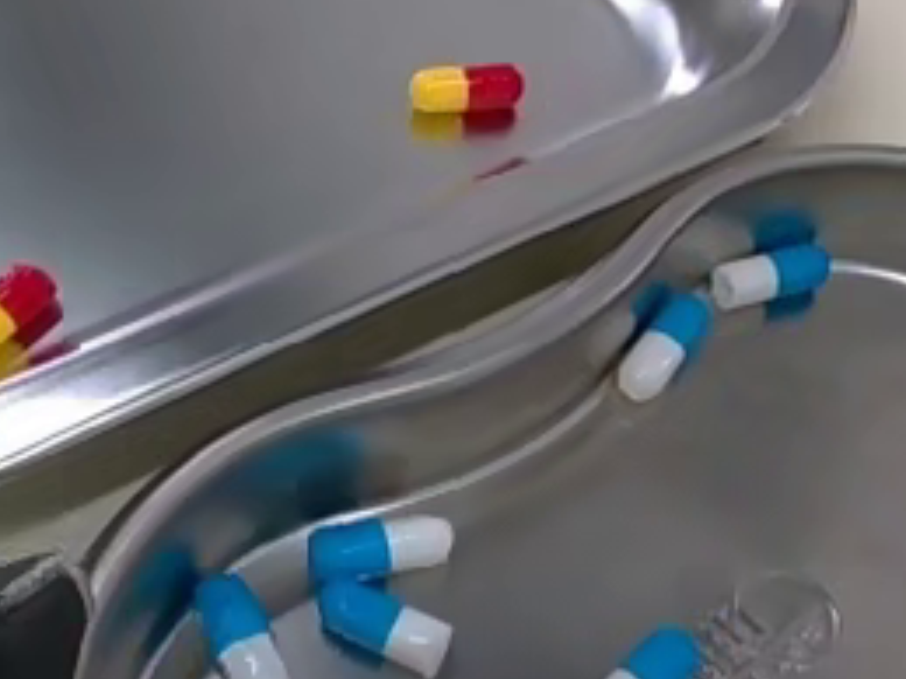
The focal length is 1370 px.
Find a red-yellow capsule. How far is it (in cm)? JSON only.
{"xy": [491, 89], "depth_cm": 23.0}
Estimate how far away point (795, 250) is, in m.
0.214
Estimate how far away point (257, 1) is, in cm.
24.6
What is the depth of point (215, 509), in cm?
17.2
